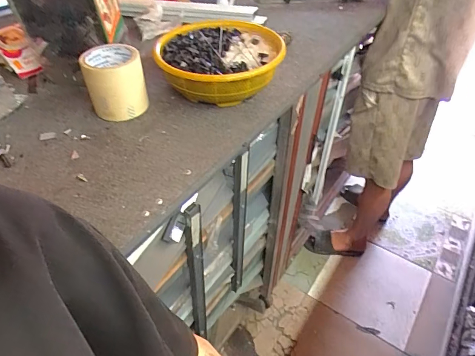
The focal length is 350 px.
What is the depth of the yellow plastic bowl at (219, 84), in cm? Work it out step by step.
Endpoints: (152, 53), (286, 53)
Actual span ~ 25.0 cm
Span in pixels = 286 - 152 = 134 px
Depth = focal length * actual span / span in pixels = 350 * 25.0 / 134 = 65.3 cm
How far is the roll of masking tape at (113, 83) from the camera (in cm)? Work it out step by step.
Endpoints: (105, 44), (126, 121)
Actual span ~ 13.5 cm
Span in pixels = sqrt((126 - 105)**2 + (121 - 44)**2) = 80 px
Depth = focal length * actual span / span in pixels = 350 * 13.5 / 80 = 59.1 cm
